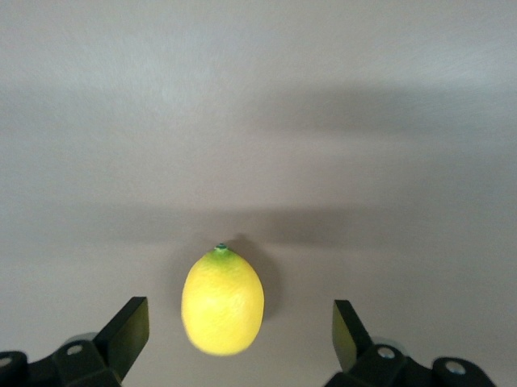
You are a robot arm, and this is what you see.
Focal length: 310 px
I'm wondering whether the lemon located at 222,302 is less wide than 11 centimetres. yes
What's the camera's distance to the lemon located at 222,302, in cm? 19.0
